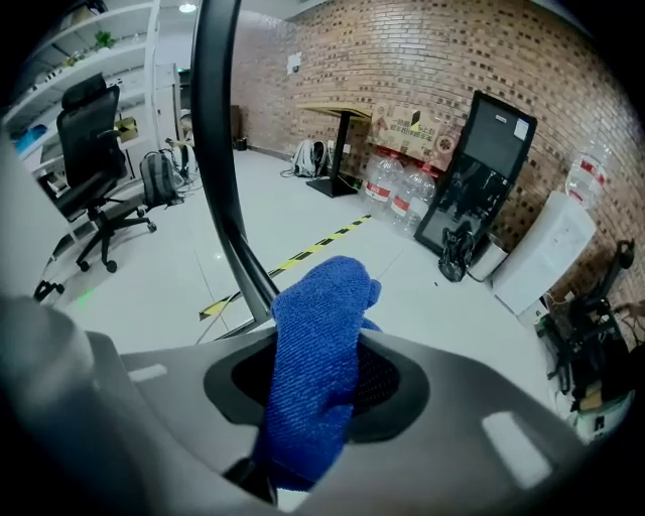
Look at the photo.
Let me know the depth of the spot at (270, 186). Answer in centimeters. roughly 127.5 centimeters
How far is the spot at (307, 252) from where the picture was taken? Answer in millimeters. roughly 714 millimeters
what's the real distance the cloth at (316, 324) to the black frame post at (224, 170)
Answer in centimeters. roughly 17.3 centimeters
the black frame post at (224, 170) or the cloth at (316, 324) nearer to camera the cloth
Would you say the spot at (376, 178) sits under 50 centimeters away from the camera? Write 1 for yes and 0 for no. 0
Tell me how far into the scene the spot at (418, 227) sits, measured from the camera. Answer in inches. roughly 35.0 inches
